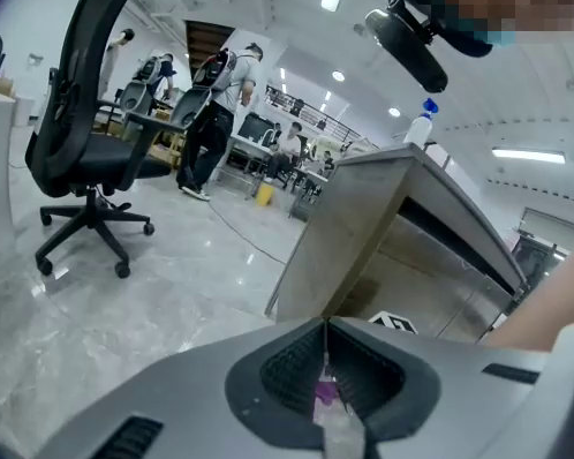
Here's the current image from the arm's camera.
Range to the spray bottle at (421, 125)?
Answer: I'd estimate 248 mm.
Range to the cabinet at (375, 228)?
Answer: I'd estimate 219 mm.
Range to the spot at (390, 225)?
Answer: I'd estimate 216 mm.
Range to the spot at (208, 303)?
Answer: I'd estimate 719 mm.
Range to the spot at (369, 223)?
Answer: I'd estimate 237 mm.
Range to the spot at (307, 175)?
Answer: I'd estimate 2573 mm.
